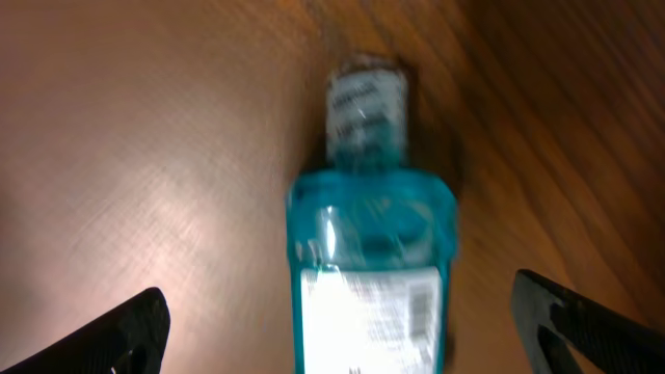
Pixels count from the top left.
(1) Give an estimate of the distance between the point at (353, 28) and the point at (23, 275). I need it in millimetres. Tell me briefly.
Solution: 194 mm or so.
(2) depth from camera for the point at (401, 355)
I need it in millimetres. Tell me briefly.
Solution: 131 mm.
(3) Does the camera see the point at (582, 287) from a shorter distance than the point at (372, 282)?
Solution: no
